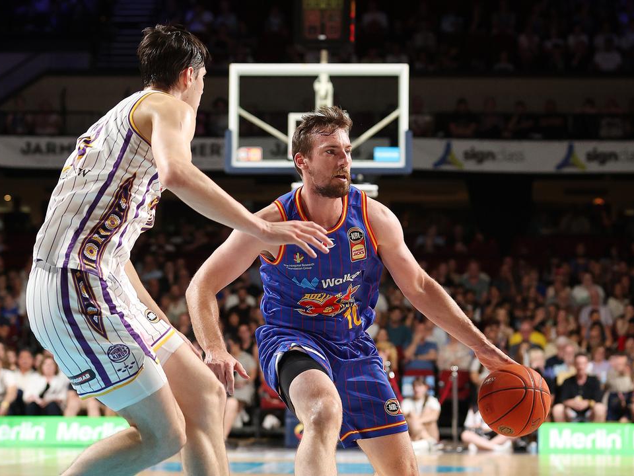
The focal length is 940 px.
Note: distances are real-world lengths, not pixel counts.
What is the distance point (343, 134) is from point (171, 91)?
3.11ft

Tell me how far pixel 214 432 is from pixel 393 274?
1.36 m

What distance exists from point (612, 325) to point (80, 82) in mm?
12618

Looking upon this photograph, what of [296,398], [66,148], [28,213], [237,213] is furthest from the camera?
[28,213]

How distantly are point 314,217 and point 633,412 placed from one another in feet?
28.5

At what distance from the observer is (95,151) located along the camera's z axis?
12.1ft

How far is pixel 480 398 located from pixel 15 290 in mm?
12178

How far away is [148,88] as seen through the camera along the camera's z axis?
3860mm

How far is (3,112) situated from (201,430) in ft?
50.7

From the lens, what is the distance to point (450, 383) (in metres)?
11.9

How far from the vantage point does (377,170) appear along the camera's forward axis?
36.4 feet

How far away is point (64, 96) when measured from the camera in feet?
61.4

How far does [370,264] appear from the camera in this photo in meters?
4.55

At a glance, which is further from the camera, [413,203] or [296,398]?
[413,203]

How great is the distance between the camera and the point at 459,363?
12.3 metres

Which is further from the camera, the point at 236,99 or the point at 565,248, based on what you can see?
the point at 565,248

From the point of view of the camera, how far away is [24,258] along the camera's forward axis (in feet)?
58.7

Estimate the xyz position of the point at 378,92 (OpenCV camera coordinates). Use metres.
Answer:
(0.85, -2.02, 13.09)

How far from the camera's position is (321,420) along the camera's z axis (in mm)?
3981

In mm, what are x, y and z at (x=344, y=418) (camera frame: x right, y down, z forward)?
(128, 842, 4416)

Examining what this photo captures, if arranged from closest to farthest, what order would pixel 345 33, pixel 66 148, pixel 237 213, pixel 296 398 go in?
pixel 237 213
pixel 296 398
pixel 345 33
pixel 66 148

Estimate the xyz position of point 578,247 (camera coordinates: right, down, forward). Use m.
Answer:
(4.68, 0.17, 17.01)
